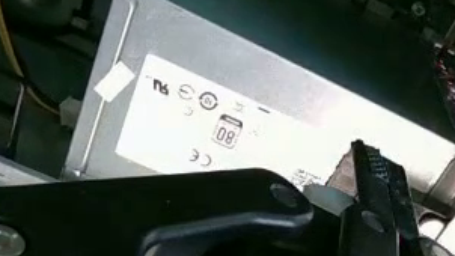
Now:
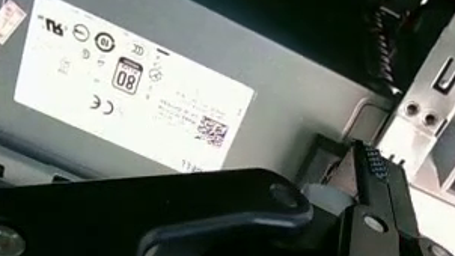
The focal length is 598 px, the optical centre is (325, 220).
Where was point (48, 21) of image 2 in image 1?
[156, 82]
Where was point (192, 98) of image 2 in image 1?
[287, 152]
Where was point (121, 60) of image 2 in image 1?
[222, 118]
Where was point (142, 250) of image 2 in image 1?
on the gripper
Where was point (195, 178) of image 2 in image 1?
on the gripper
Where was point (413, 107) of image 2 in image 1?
out of view
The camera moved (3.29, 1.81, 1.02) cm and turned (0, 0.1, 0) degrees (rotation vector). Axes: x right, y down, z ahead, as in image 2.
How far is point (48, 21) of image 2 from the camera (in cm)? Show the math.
In image 1: (156, 82)
Lens distortion: small
With the camera's turn undone = (156, 82) rotated by (0, -0.1, 0) degrees = (155, 82)
Parallax in x = 155 − 48 = 107 px
Pixels from centre = 155 − 325 = -170 px
Depth = (focal length × move right − pixels from centre × move ahead) ÷ parallax = (598 × 3.29 − (-170) × 1.02) ÷ 107 = (1967.42 − (-173.4)) ÷ 107 = 2140.82 ÷ 107 = 20.0 cm
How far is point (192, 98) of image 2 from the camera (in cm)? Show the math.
In image 1: (287, 152)
Lens distortion: small
With the camera's turn undone = (287, 152) rotated by (0, -0.1, 0) degrees = (286, 152)
Parallax in x = 286 − 192 = 94 px
Pixels from centre = 286 − 325 = -39 px
Depth = (focal length × move right − pixels from centre × move ahead) ÷ parallax = (598 × 3.29 − (-39) × 1.02) ÷ 94 = (1967.42 − (-39.78)) ÷ 94 = 2007.2 ÷ 94 = 21.4 cm
